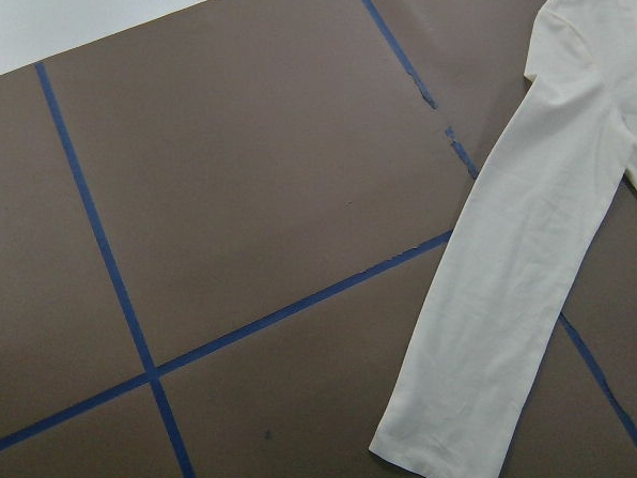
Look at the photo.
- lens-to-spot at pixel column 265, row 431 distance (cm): 47.5
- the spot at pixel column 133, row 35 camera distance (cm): 61.1
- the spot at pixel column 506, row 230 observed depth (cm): 53.6
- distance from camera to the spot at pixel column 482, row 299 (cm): 51.3
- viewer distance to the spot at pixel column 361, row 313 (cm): 50.9
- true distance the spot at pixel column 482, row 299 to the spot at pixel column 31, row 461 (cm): 46.2
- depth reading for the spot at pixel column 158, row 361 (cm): 49.3
